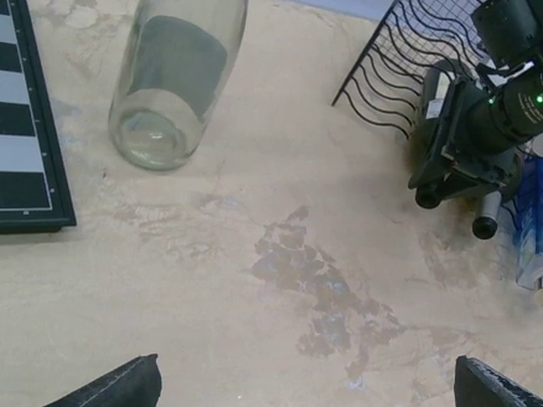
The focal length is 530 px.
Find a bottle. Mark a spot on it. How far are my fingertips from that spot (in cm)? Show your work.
Where the fingertips would meet: pixel (306, 365), depth ≈ 14.8 cm
Bottle: pixel (190, 17), depth ≈ 38.3 cm
Ahead = object depth - fingertip depth = 38.3 - 14.8 = 23.5 cm
Right of the fingertips ≈ -9.7 cm
Down from the fingertips ≈ -21.2 cm
Distance = sqrt(ahead^2 + right^2 + down^2) = sqrt(23.5^2 + (-9.7)^2 + (-21.2)^2) = 33.1 cm
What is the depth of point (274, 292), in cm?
49.8
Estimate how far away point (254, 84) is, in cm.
63.6
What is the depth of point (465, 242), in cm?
68.6
